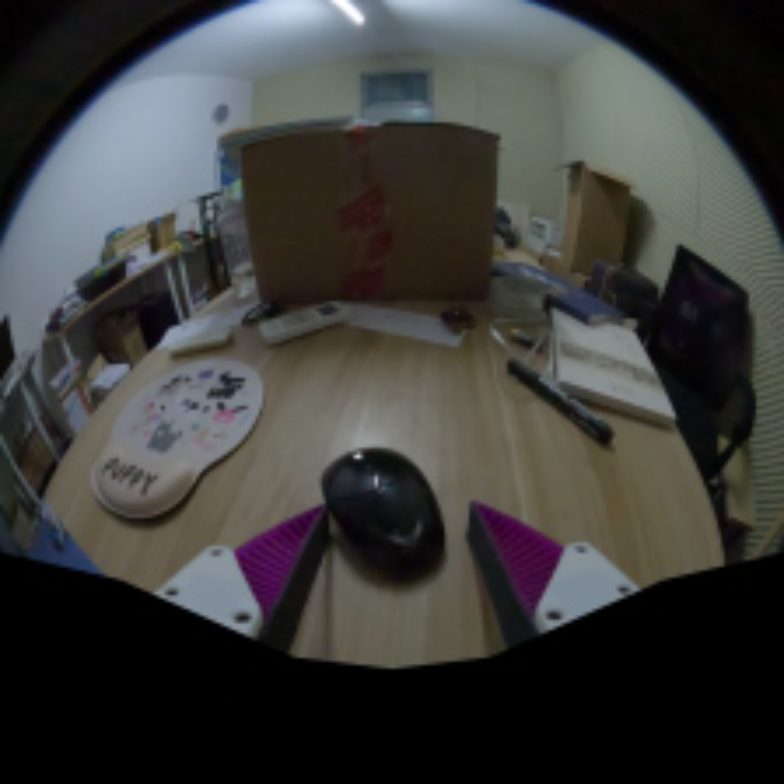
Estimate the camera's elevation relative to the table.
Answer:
It's 19.2cm up.
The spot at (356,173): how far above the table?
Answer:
Its height is 22.5cm.
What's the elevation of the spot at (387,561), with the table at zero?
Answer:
It's 1.9cm up.
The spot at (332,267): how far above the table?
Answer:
Its height is 6.5cm.
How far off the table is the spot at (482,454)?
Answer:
Its height is 0.0cm.
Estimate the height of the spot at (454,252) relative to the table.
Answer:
Its height is 8.8cm.
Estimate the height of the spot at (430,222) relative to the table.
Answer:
Its height is 14.0cm.
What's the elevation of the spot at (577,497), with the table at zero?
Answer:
Its height is 0.0cm.
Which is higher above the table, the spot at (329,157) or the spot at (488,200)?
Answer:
It's the spot at (329,157).
